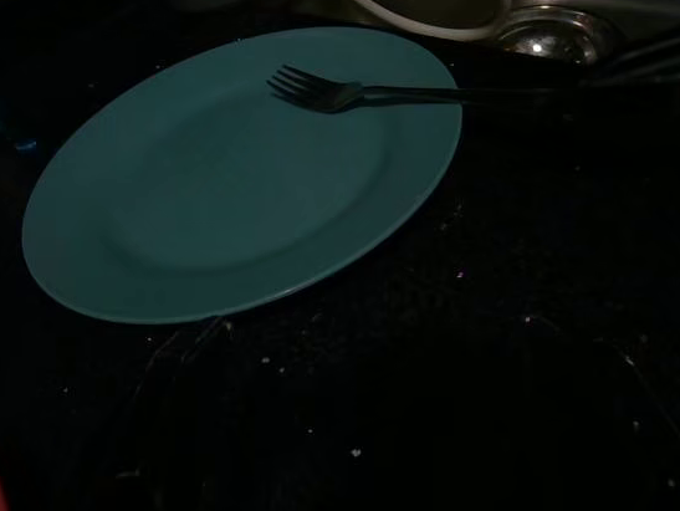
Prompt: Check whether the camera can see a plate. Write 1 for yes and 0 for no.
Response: 1

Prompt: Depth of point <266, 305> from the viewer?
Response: 176 millimetres

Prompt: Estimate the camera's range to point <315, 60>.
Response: 277 millimetres

